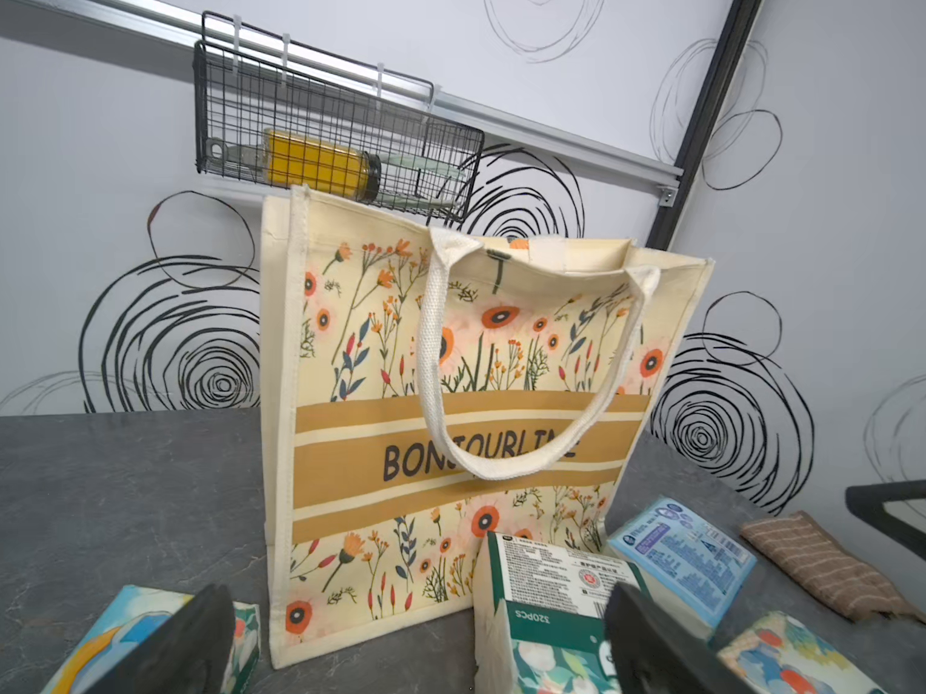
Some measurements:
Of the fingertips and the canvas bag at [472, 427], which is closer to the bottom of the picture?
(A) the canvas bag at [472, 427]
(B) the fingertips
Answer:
(B) the fingertips
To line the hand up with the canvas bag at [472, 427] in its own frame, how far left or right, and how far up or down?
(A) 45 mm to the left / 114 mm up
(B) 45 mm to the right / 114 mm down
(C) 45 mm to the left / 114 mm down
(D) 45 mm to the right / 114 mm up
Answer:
(B) 45 mm to the right / 114 mm down
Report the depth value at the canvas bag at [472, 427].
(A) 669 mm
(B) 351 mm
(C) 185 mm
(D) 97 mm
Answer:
(B) 351 mm
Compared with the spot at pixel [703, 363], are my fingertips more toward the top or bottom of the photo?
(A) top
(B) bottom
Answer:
(B) bottom
